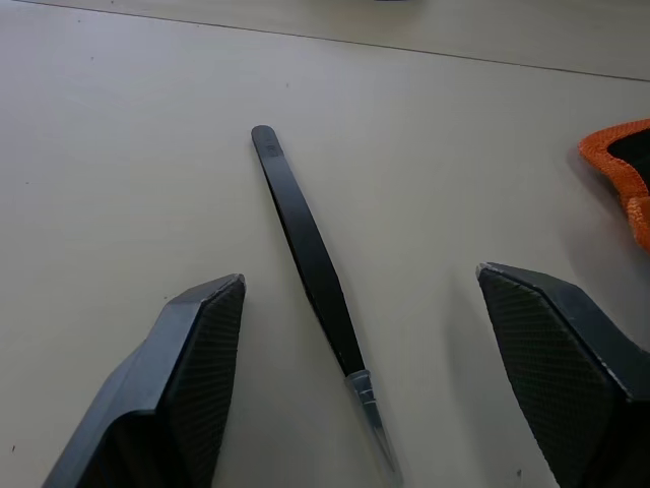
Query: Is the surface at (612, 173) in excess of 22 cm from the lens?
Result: No.
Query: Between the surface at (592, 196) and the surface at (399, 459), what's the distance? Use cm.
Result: 12.1 cm.
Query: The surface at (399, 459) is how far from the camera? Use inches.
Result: 3.5 in.
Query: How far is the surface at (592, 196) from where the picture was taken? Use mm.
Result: 147 mm.
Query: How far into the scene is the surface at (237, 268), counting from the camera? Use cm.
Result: 11.2 cm.
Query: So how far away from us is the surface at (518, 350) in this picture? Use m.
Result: 0.082 m.
